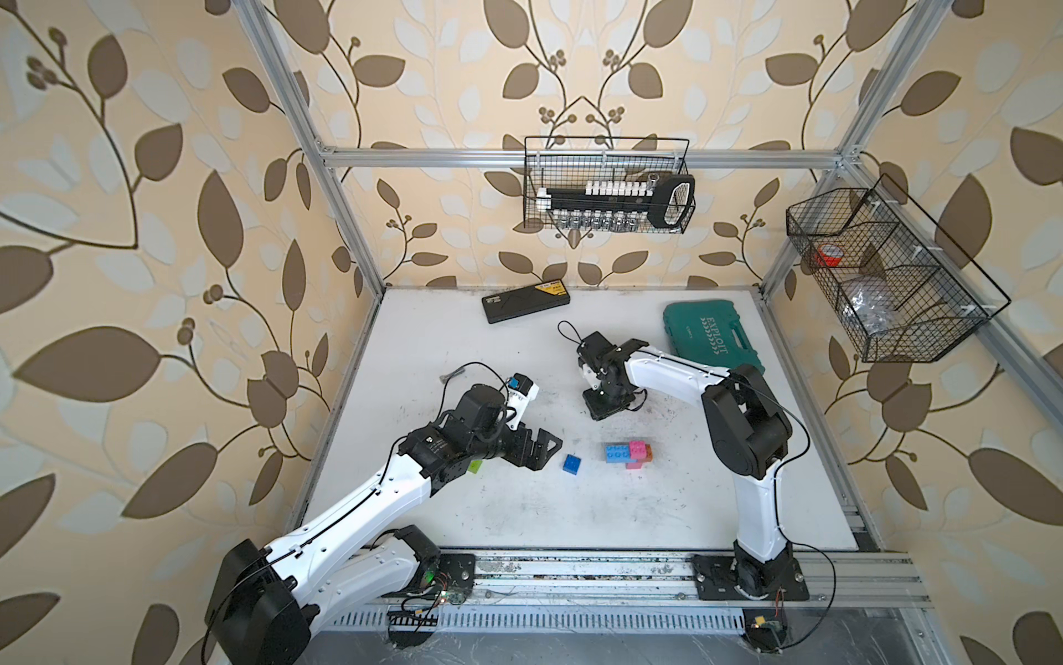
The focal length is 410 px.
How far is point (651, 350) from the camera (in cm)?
70.0
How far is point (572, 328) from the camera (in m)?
0.83
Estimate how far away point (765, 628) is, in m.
0.74
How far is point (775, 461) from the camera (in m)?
0.57
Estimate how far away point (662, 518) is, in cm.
82.7
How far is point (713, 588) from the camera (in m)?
0.74
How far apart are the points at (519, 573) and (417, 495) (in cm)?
36.0
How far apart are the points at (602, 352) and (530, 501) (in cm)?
34.5
